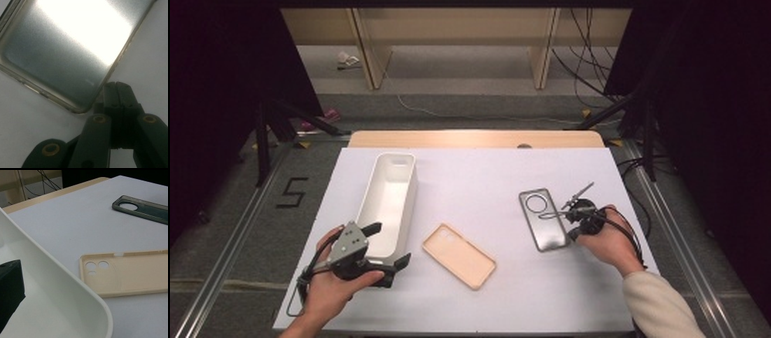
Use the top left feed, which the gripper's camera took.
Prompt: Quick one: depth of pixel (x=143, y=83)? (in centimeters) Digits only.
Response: 12.8

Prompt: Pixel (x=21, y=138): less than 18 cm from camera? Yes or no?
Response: Yes.

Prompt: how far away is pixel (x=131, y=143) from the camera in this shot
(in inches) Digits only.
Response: 3.2

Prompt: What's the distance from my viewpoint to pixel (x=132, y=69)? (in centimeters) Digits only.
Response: 12.8

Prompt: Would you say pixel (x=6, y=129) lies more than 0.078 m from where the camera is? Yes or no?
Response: Yes.

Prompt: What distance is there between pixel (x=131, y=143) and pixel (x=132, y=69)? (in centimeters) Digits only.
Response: 6.6

